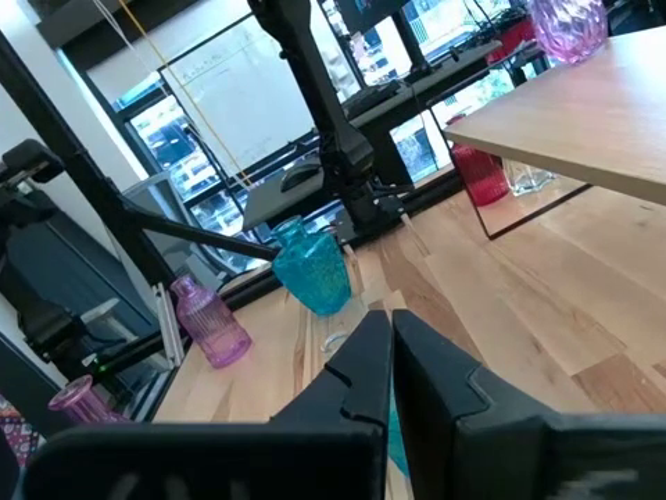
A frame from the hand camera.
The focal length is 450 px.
What's the distance from my viewpoint to pixel (207,184)? [m] No need to be exact. Answer: 3.5
how far away is pixel (523,339) from the camera in this shot
[m] No need to be exact. Answer: 0.4
Depth reading at pixel (489,249)? [m] No need to be exact. Answer: 0.5
